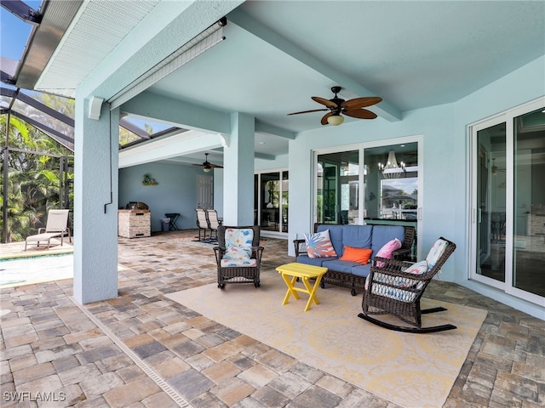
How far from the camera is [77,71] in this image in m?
3.34

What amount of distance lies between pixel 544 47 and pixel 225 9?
10.8 feet

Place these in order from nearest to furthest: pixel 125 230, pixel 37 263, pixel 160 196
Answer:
pixel 37 263 < pixel 125 230 < pixel 160 196

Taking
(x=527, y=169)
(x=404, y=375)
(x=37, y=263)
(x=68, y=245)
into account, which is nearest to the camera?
(x=404, y=375)

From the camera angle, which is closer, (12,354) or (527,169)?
(12,354)

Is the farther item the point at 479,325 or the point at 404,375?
the point at 479,325

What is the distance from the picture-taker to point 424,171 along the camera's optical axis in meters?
5.05

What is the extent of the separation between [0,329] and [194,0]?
3.44 meters

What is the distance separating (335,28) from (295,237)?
4.71m

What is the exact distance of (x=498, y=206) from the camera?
402cm

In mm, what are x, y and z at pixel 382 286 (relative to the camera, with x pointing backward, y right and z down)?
(-3027, 1125, 838)

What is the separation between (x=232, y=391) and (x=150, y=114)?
3835 millimetres

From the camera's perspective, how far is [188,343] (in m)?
2.59

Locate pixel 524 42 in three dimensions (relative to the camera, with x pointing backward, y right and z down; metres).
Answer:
(-2.94, 2.50, -1.61)

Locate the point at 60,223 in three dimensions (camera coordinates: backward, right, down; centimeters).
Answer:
(-786, -561, 53)

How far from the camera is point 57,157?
912cm

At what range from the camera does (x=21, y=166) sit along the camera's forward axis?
8516 millimetres

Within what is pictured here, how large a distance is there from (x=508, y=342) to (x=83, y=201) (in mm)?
4658

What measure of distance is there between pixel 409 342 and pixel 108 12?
12.1ft

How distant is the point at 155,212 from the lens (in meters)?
12.1

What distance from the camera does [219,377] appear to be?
209 centimetres

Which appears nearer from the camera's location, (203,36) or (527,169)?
(203,36)

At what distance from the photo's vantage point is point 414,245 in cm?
520
